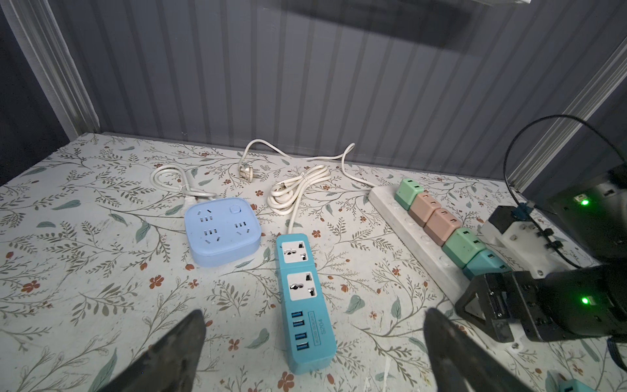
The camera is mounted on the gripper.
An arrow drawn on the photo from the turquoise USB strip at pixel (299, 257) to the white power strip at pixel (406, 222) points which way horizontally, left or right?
Right
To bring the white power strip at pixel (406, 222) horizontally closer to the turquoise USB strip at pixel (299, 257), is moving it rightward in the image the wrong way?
Yes
